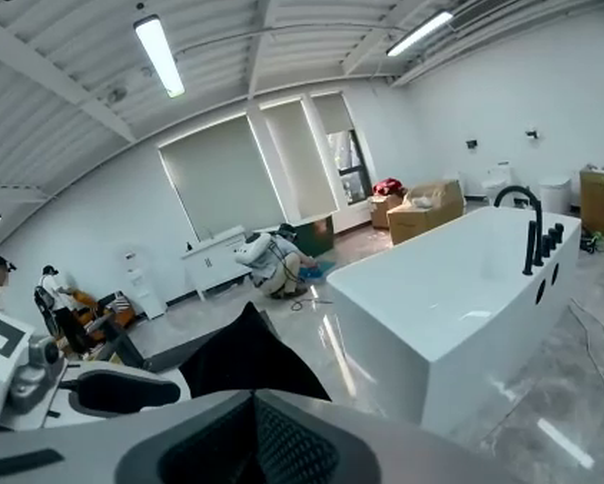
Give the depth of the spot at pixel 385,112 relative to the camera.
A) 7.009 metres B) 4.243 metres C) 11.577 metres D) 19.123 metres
B
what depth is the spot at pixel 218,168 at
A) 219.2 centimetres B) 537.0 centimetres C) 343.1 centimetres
C
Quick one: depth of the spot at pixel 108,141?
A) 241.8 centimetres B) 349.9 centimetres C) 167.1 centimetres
A
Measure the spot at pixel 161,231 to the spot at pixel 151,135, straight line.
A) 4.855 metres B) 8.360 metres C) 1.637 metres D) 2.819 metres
C
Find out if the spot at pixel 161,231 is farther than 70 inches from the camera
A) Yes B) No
A
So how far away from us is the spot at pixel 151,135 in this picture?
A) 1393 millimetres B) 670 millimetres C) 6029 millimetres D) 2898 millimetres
D
